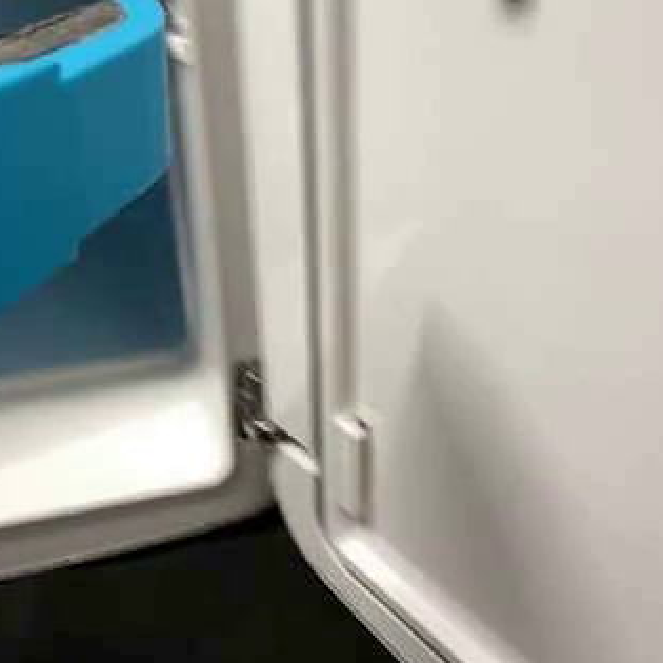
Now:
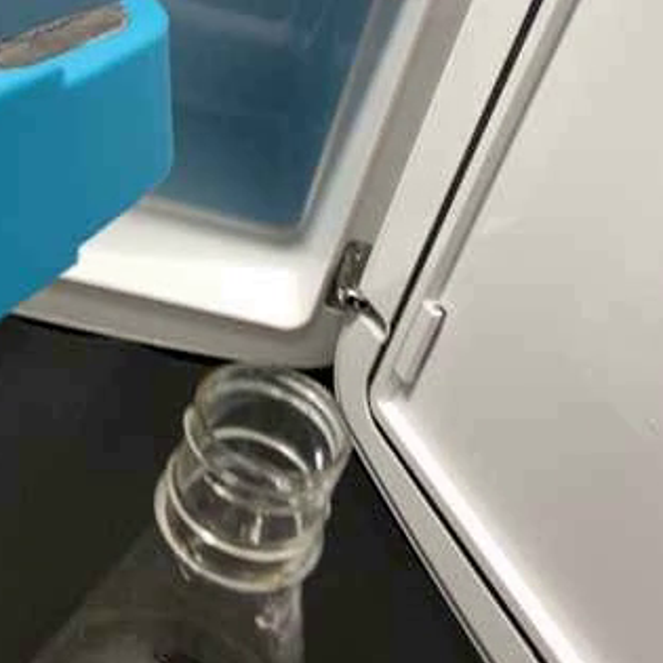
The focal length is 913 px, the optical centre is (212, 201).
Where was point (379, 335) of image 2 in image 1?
[310, 467]
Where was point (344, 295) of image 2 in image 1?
[253, 429]
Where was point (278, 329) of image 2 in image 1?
[200, 487]
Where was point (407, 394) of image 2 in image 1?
[365, 526]
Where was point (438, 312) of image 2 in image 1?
[358, 429]
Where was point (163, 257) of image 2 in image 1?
[45, 450]
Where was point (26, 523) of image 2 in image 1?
out of view
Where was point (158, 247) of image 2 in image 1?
[37, 438]
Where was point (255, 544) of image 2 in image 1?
out of view
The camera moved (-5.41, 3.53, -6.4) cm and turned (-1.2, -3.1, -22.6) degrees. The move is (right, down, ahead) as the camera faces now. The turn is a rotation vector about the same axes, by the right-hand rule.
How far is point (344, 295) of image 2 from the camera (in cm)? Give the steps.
Same point in image 1: (253, 429)
Lens distortion: small
Without the rotation = (253, 429) rotated by (1.2, 3.1, 22.6) degrees = (214, 417)
Disparity in x = 214 − 344 = -130 px
Pixels from centre = 214 − 212 = 2 px
Depth = (focal length × move right − pixels from centre × move ahead) / disparity = (913 × (-5.41) − 2 × (-6.4)) / (-130) = (-4939.33 − (-12.8)) / (-130) = -4926.53 / (-130) = 37.9 cm
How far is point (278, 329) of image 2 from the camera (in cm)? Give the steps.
Same point in image 1: (200, 487)
Lens distortion: small
Without the rotation = (200, 487) rotated by (1.2, 3.1, 22.6) degrees = (144, 449)
Disparity in x = 144 − 278 = -134 px
Pixels from centre = 144 − 212 = -68 px
Depth = (focal length × move right − pixels from centre × move ahead) / disparity = (913 × (-5.41) − (-68) × (-6.4)) / (-134) = (-4939.33 − 435.2) / (-134) = -5374.53 / (-134) = 40.1 cm
